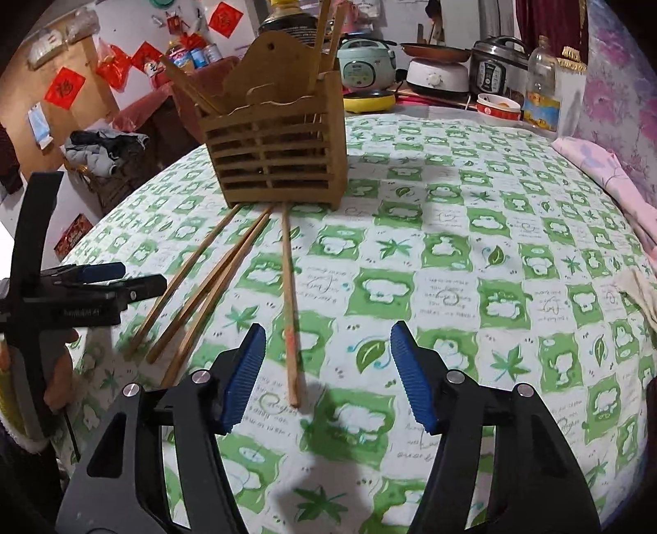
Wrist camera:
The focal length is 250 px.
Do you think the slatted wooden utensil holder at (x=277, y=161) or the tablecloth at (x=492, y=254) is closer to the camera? The tablecloth.
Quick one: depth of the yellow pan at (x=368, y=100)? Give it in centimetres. 54.1 centimeters.
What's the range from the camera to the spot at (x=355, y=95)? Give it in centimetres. 58.5 centimeters.
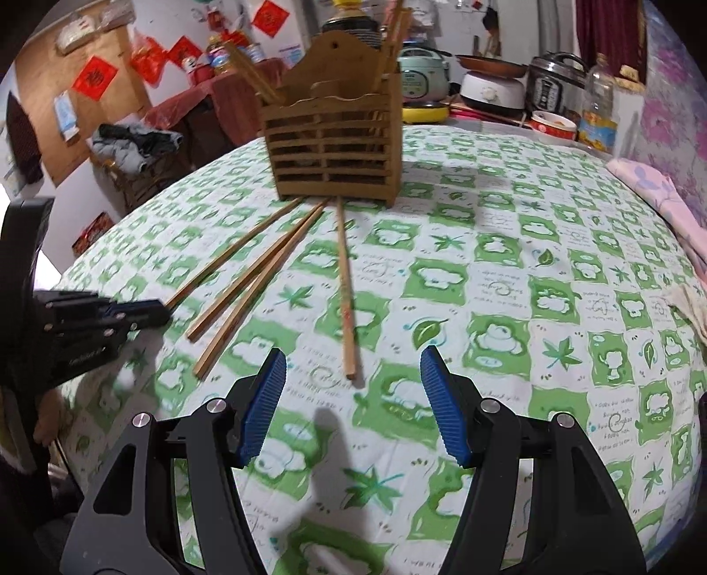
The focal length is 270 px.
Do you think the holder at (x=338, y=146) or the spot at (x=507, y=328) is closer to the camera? The spot at (x=507, y=328).
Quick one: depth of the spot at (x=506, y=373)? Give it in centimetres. 13.2 centimeters.
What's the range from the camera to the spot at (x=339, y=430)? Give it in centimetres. 12.3 centimeters.
